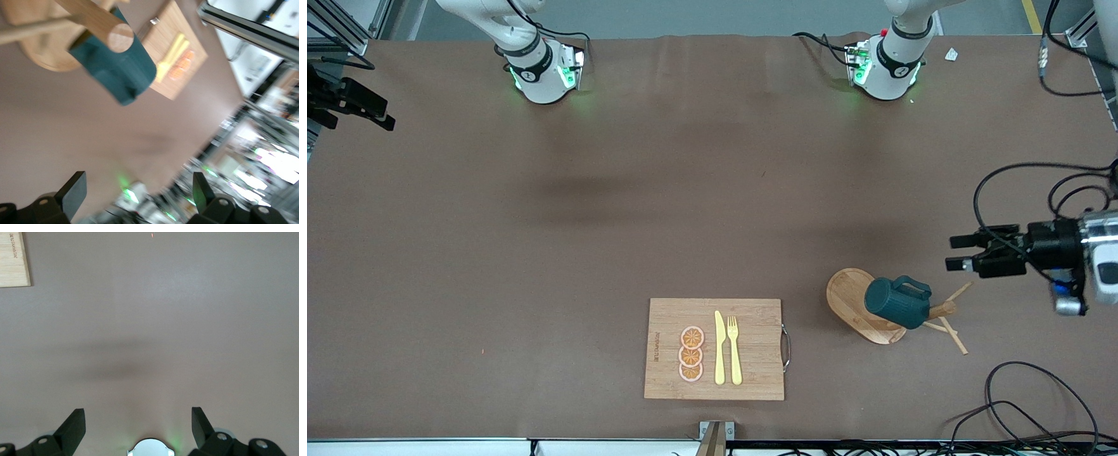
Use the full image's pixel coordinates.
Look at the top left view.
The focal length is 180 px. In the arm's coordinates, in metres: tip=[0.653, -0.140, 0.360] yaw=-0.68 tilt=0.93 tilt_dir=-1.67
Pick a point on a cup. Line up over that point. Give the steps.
Cup: pixel (122, 69)
Going straight down, the gripper lands at: (38, 43)
Offset right in the picture ≈ 0.053 m
Offset up in the picture ≈ 0.041 m (measured in the arm's xy plane; from this camera angle, the point appears below the landing spot)
Picture right, in the arm's axes = (cos(yaw), sin(yaw)) = (cos(-0.68), sin(-0.68)) = (0.778, -0.629)
Picture up, in the arm's axes = (-sin(yaw), cos(yaw)) = (0.629, 0.778)
Move = offset right * picture right + offset up * picture up = 0.053 * (0.778, -0.629) + 0.041 * (0.629, 0.778) = (0.067, -0.001) m
Goal = tip + move = (0.653, -0.140) + (0.067, -0.001) = (0.720, -0.141) m
Distance to move = sqrt(0.067^2 + (-0.001)^2) = 0.067 m
Lined up to begin with (within 0.02 m)? 0.067 >= 0.02, so no
